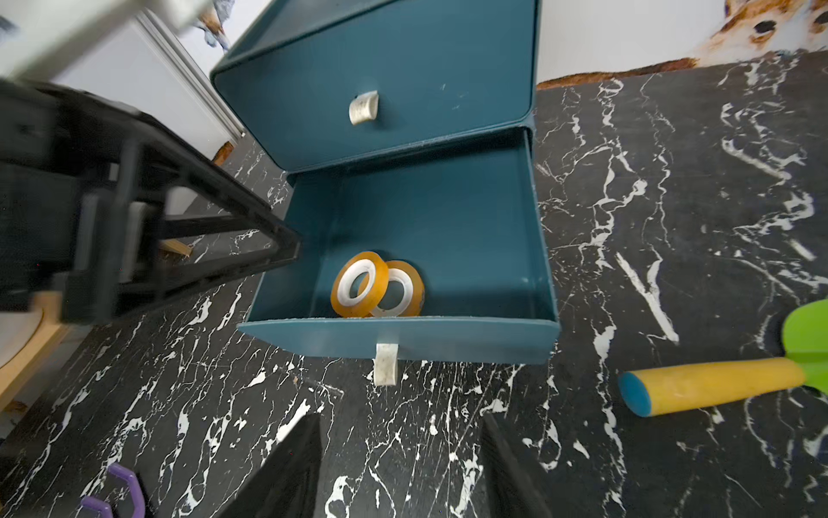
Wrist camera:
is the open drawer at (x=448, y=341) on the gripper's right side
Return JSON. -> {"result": true}
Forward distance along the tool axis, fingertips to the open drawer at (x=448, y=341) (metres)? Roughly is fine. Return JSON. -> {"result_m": 0.06}
